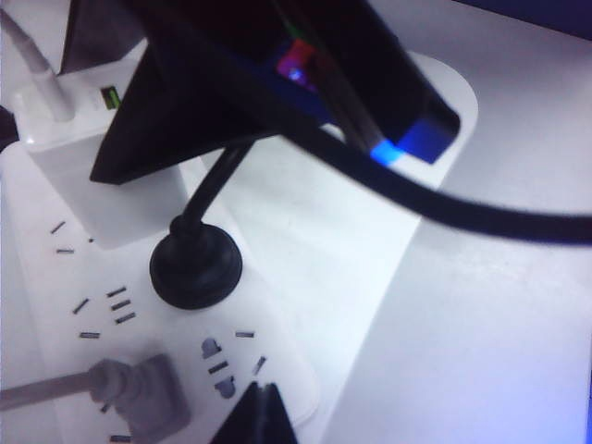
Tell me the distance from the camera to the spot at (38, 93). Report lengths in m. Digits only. 0.143
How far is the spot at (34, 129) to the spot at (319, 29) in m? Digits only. 0.106
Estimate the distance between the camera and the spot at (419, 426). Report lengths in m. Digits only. 0.228
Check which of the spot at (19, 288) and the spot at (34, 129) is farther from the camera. spot at (19, 288)
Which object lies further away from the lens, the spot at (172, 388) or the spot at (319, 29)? spot at (172, 388)
